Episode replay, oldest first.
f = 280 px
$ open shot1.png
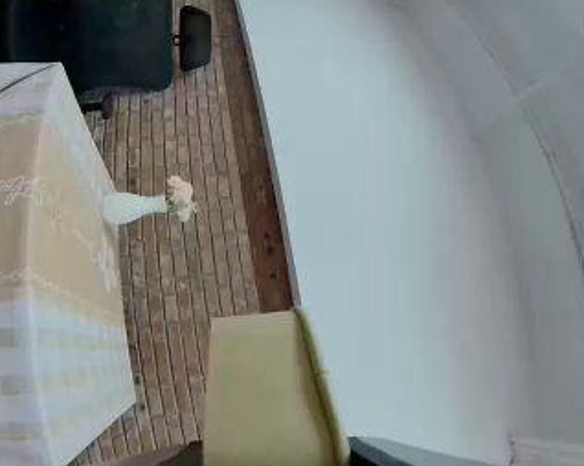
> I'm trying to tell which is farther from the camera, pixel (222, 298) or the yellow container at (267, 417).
pixel (222, 298)
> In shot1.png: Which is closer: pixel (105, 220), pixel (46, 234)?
pixel (46, 234)
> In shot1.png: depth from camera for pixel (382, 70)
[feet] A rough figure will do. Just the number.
6
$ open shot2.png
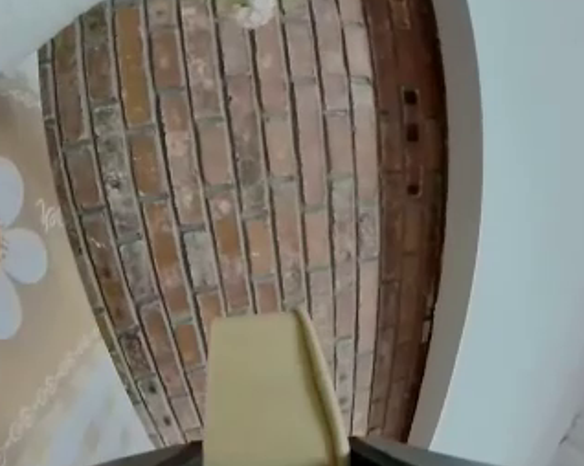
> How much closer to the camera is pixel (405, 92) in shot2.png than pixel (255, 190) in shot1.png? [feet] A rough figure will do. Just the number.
3
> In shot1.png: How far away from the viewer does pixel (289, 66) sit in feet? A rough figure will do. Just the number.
5
